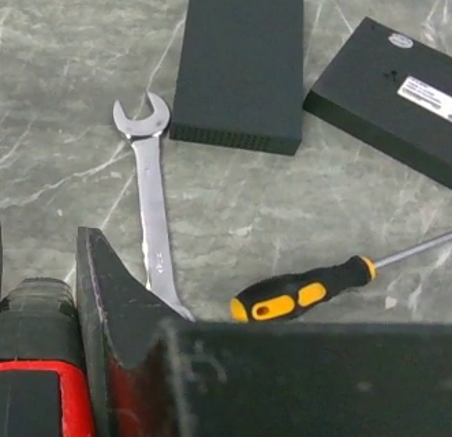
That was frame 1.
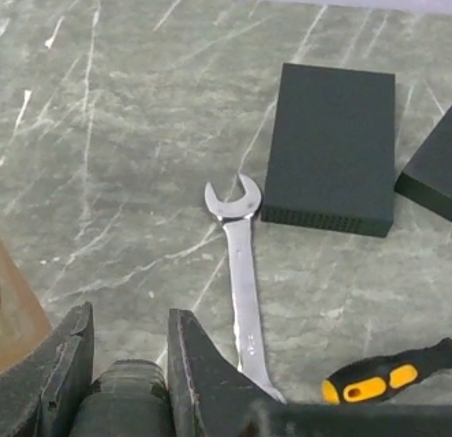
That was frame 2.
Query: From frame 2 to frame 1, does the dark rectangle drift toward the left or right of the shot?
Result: left
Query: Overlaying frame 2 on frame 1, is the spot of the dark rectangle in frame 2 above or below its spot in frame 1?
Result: below
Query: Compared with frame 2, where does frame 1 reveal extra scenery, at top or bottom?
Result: bottom
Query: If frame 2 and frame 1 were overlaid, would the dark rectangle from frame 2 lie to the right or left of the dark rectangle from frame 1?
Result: right
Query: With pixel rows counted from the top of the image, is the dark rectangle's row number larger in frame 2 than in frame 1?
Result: yes
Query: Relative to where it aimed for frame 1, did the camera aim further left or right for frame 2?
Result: left
